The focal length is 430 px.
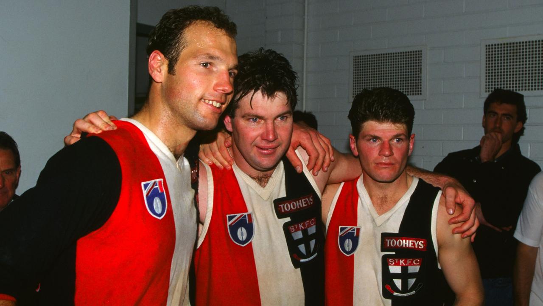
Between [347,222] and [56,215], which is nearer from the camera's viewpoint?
[56,215]

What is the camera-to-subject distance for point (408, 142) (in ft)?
7.59

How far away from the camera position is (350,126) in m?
5.05

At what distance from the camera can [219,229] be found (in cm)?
203

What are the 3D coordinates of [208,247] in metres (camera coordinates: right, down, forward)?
(-0.30, 0.44, 2.02)

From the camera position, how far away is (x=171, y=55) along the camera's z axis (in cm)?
158

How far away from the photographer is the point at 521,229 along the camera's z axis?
2562mm

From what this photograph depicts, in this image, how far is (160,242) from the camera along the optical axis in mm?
1427

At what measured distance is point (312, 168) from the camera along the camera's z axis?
7.37 ft

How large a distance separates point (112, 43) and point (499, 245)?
3.17 m

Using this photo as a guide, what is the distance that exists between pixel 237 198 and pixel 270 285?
0.44 meters

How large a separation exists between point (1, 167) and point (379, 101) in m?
2.13

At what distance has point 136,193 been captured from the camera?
1.37 meters

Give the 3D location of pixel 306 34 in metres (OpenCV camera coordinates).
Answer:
(0.45, -1.50, 5.46)

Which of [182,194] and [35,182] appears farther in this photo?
[35,182]

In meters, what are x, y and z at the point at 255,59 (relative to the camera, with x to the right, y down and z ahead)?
(-0.08, -0.48, 2.23)

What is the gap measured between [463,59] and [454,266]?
3.11 meters

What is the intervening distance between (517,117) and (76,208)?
3746 mm

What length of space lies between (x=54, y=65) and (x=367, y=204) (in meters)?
2.09

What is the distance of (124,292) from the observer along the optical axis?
1.34m

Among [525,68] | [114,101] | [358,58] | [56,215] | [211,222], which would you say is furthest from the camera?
[358,58]

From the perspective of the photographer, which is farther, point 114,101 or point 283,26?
point 283,26

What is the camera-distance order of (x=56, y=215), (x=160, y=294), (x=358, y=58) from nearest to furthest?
(x=56, y=215) → (x=160, y=294) → (x=358, y=58)
